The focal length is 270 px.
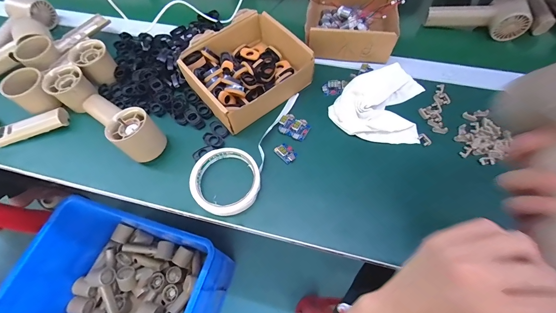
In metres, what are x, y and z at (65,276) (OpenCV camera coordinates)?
(-0.644, 0.363, 0.803)

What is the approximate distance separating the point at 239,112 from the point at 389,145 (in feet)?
0.720

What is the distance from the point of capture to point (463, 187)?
0.356 meters

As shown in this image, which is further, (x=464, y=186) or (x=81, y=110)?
(x=81, y=110)

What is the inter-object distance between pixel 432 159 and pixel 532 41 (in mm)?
358

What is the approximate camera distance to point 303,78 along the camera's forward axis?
0.411 meters

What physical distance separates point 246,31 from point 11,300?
0.887m

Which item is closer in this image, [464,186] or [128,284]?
[464,186]

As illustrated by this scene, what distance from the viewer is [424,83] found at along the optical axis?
42.8cm

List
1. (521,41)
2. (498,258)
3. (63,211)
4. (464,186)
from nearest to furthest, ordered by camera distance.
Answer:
(498,258)
(464,186)
(521,41)
(63,211)

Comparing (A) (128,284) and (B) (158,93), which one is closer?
(B) (158,93)

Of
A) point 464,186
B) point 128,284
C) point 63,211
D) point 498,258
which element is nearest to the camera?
point 498,258

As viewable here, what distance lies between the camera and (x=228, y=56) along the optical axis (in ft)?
1.427

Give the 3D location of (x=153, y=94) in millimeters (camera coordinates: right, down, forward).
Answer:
(-202, -100, 431)

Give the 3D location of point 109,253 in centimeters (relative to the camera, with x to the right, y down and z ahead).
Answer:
(-55.5, 31.8, 87.3)

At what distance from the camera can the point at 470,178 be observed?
0.357 metres

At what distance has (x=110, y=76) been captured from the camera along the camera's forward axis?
450 mm

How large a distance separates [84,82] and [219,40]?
222 millimetres

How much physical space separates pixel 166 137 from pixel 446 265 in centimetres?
38.5

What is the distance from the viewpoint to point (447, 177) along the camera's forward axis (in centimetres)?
36.5

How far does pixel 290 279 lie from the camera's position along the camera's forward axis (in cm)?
91.9

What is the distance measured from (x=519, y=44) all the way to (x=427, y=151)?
0.324 m

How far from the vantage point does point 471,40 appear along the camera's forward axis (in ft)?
1.611
